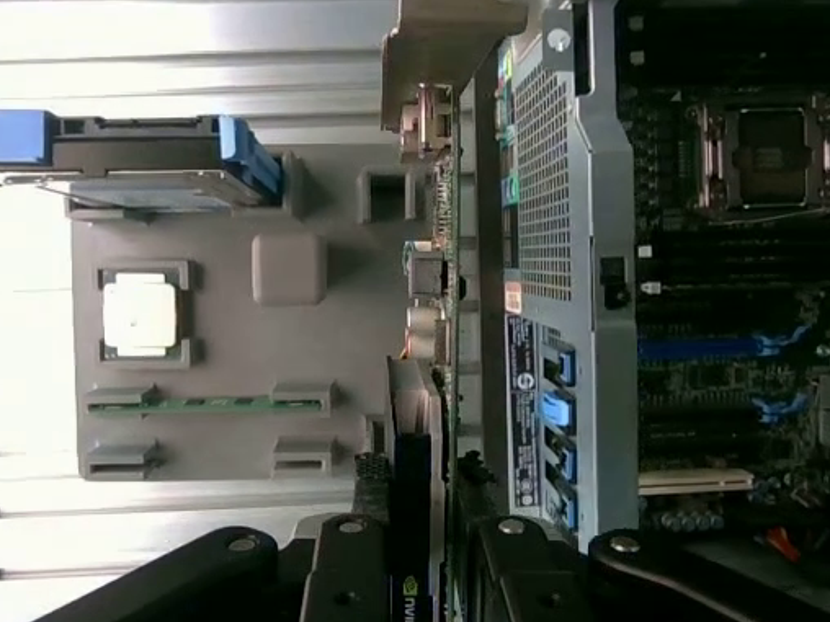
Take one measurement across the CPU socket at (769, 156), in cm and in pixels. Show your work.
Actual size ≈ 7.3 cm
Edges: (765, 96), (774, 215)
Size in the image = √((774 - 765)² + (215 - 96)²) = 119 px
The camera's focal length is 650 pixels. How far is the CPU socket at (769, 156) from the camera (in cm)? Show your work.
Distance = focal length · actual size / size in the image = 650 · 7.3 / 119 = 39.9 cm
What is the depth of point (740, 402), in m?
0.40
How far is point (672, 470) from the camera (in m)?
0.40
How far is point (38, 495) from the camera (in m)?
0.41
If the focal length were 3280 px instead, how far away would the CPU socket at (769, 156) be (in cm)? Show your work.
Distance = focal length · actual size / size in the image = 3280 · 7.3 / 119 = 201.2 cm
